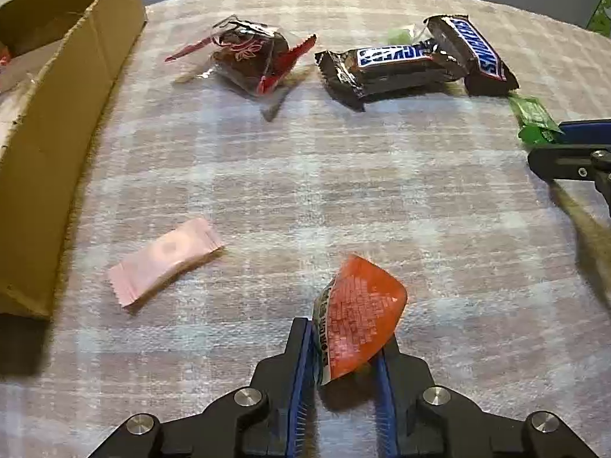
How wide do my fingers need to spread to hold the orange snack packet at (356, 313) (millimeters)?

34 millimeters

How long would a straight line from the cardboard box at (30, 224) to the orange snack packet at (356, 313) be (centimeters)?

13.1 centimeters

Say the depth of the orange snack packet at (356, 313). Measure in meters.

0.100 meters

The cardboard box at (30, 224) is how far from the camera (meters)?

0.105 meters

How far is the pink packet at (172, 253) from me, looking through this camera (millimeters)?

131 millimeters

